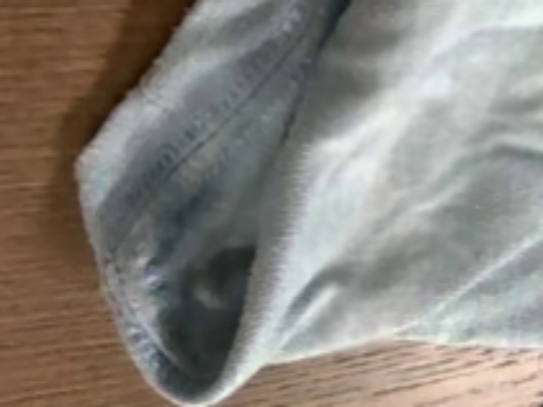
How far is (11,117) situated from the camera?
0.133m

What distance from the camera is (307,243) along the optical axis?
146 millimetres

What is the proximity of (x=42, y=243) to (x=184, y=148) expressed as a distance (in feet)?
0.096

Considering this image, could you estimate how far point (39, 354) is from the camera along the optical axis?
0.154m

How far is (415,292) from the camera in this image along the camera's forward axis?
16.1 cm

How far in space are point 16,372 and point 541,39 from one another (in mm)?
112

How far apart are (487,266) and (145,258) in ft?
0.219

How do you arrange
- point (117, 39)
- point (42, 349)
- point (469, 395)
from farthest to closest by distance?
1. point (469, 395)
2. point (42, 349)
3. point (117, 39)

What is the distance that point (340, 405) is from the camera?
18.0 centimetres

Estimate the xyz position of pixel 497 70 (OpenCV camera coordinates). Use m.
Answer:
(0.041, -0.024, 0.147)

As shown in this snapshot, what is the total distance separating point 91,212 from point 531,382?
11.1 cm

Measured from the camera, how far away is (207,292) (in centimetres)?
15.1

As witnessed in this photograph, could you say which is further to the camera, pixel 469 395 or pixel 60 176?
pixel 469 395

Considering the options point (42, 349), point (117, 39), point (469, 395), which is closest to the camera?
point (117, 39)

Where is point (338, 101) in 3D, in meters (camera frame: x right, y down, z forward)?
(0.011, -0.017, 0.136)

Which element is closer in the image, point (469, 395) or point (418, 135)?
point (418, 135)

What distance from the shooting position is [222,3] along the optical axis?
129mm

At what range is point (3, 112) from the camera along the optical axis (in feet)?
0.433

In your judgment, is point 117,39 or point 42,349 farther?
point 42,349

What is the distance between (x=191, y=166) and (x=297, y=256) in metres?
0.024

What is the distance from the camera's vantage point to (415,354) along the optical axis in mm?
178

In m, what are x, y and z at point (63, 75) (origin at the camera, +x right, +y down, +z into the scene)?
(-0.033, -0.020, 0.132)
